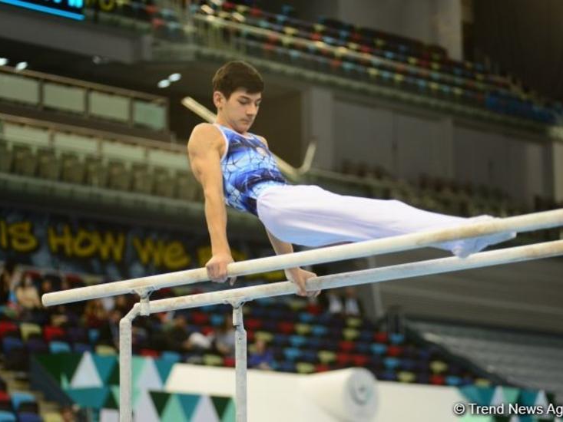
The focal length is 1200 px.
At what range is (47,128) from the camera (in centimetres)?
1419

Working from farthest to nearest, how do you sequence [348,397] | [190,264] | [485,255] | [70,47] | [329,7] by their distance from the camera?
1. [329,7]
2. [190,264]
3. [70,47]
4. [348,397]
5. [485,255]

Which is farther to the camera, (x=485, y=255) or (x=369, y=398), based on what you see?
(x=369, y=398)

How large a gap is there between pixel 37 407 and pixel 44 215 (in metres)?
5.82

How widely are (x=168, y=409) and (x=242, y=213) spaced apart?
8762mm

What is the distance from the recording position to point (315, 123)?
19.7m

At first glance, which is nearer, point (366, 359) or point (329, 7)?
point (366, 359)

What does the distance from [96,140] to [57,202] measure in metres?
1.21

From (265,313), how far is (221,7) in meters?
4.79

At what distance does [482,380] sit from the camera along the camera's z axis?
16501 mm

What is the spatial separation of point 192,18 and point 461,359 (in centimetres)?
618

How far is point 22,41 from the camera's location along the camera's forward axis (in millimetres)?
14085

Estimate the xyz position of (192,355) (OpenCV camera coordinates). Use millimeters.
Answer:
(-951, 1545, 12851)

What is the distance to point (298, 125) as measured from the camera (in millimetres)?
19781

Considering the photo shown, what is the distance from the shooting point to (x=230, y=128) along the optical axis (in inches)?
210

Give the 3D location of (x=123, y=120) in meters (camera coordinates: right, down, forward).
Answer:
(-2.03, -1.17, 15.46)

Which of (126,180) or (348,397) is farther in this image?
(126,180)

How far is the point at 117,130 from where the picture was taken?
50.1ft

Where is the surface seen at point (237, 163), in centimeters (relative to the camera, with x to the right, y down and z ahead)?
(-19, -21, 527)

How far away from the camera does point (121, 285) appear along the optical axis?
5.41 m

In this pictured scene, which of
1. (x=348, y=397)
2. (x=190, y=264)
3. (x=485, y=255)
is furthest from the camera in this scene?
(x=190, y=264)

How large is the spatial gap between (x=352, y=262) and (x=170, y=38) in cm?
471

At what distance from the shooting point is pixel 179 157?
15.6 m
